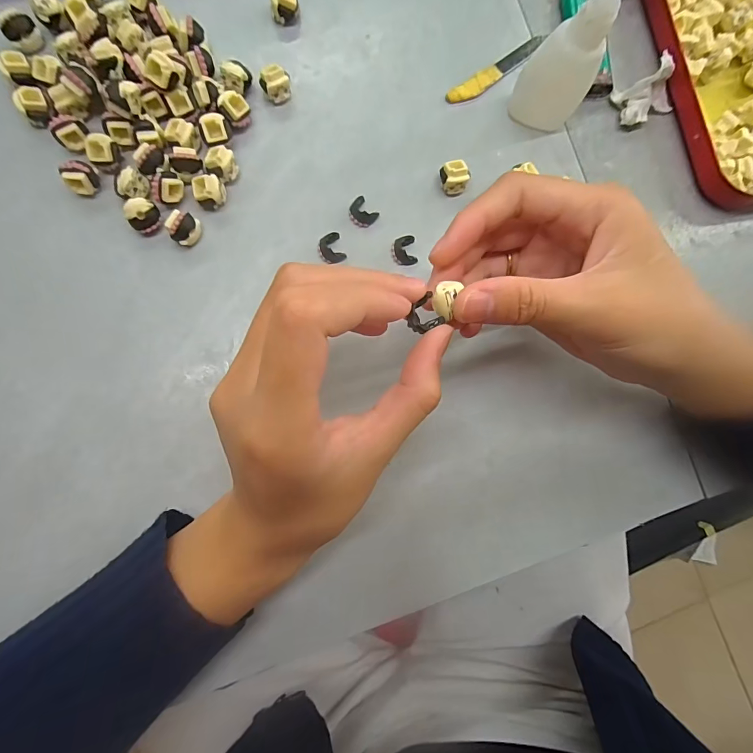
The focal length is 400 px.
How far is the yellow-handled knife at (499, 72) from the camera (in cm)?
24.0
